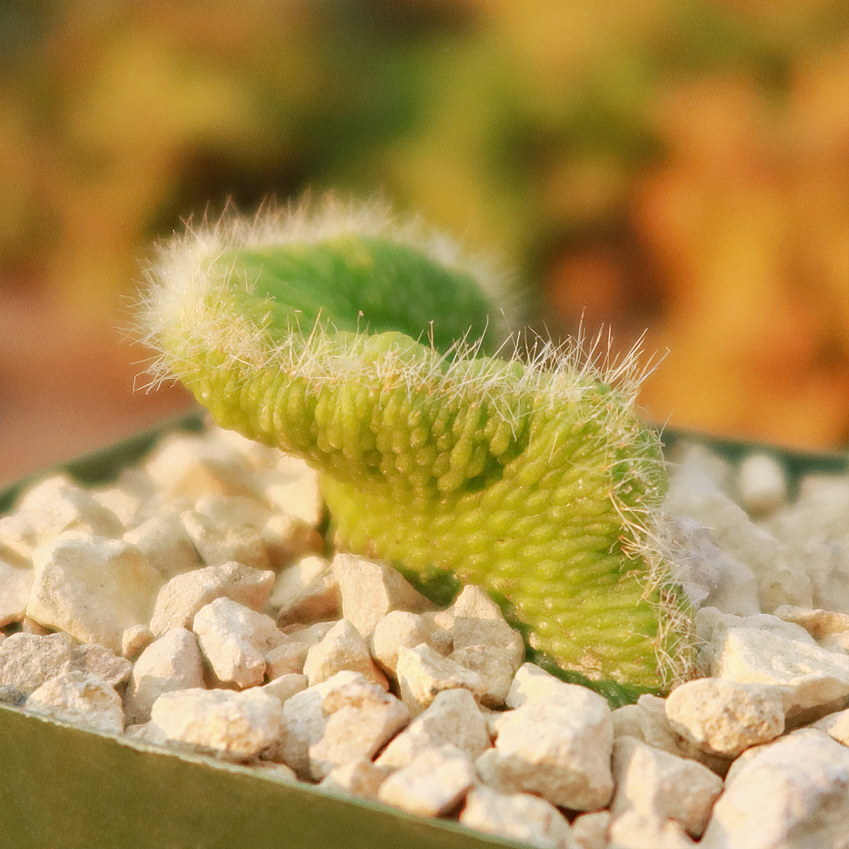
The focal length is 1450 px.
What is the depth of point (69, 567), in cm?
11.6
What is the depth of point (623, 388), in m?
0.113
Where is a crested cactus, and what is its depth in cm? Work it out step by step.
Position in the image: (433, 429)
Endpoints: (191, 233), (692, 654)
Size in the image = √((692 − 191)² + (654 − 233)²) = 654 px
True size ≈ 5.0 cm
Depth = focal length × true size / size in the image = 1450 × 5.0 / 654 = 11.1 cm
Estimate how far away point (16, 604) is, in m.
0.119
